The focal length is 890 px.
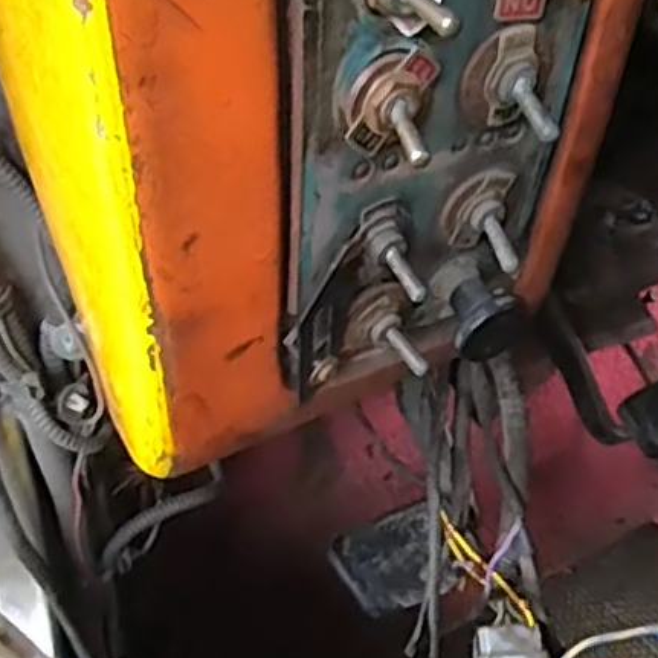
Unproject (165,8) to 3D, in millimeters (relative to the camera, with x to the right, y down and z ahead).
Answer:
(-33, -66, 186)

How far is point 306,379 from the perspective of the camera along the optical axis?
0.297m

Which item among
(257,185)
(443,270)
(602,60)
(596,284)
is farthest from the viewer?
(596,284)

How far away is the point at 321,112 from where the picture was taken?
0.224 m

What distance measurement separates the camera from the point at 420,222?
0.897 ft

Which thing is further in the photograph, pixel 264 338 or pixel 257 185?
pixel 264 338

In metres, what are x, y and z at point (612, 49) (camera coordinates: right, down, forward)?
(0.084, -0.083, 0.258)

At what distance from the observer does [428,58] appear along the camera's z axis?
0.227m

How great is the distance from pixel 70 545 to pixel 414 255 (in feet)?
0.798

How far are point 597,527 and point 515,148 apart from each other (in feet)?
2.013

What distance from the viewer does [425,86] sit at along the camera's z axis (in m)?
0.229

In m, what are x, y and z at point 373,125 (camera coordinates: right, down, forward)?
(0.012, -0.053, 0.229)

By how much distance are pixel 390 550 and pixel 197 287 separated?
347mm

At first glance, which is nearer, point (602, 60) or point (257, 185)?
point (257, 185)

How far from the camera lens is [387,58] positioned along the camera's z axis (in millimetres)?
222

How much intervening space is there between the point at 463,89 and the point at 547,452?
25.13 inches

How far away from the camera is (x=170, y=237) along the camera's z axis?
226 millimetres

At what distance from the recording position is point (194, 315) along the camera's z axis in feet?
0.822

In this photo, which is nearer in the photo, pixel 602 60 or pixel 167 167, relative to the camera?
pixel 167 167

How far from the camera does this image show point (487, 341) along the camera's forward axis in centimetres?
29.1

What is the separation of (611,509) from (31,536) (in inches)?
22.70

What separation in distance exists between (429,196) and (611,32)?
7.1cm

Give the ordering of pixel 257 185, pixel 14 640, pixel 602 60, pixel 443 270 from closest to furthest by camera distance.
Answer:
pixel 257 185
pixel 602 60
pixel 443 270
pixel 14 640
